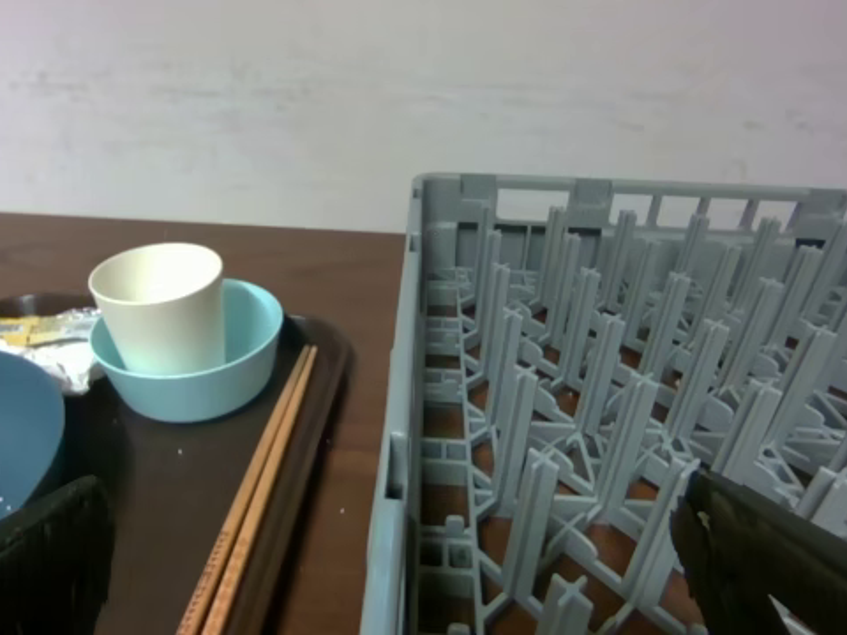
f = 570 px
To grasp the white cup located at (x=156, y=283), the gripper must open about seven centimetres.
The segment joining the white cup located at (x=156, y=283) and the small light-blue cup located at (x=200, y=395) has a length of eight centimetres.
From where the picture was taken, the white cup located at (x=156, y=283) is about thirty-six centimetres away.
